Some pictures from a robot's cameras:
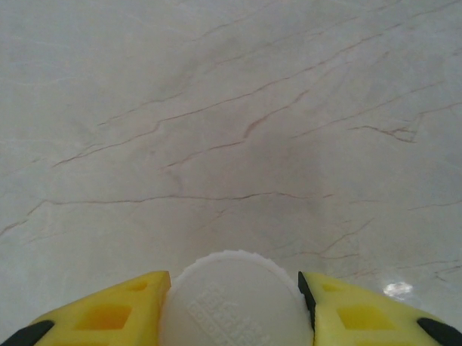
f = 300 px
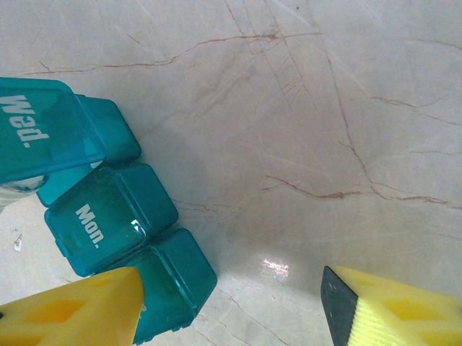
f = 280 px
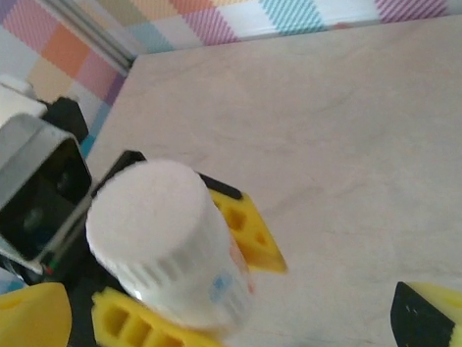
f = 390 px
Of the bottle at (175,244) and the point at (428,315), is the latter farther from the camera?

no

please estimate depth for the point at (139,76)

Its depth is about 84.3 cm.

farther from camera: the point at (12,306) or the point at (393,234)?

The point at (393,234), it's more distant.

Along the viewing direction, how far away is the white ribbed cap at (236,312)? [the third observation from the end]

The depth is 7.3 cm.

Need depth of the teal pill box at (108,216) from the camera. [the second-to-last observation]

Somewhere near 9.4 cm.

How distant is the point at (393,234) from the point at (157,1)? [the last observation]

Roughly 56.7 cm.

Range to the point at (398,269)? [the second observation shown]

Roughly 8.7 cm.

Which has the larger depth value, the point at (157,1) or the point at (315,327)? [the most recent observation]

The point at (157,1), by depth.

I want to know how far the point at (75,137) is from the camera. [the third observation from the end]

It's about 12.2 cm away.

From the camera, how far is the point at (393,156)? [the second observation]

Looks like 8.2 cm.

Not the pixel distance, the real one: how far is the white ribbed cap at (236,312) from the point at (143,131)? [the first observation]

Around 7.6 cm.

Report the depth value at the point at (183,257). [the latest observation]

The point at (183,257) sits about 11.7 cm away.

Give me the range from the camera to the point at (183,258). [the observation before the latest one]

Somewhere near 9.9 cm.

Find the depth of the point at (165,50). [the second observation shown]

It's roughly 10.1 cm from the lens.

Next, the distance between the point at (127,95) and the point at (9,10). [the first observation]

They're about 6.4 cm apart.

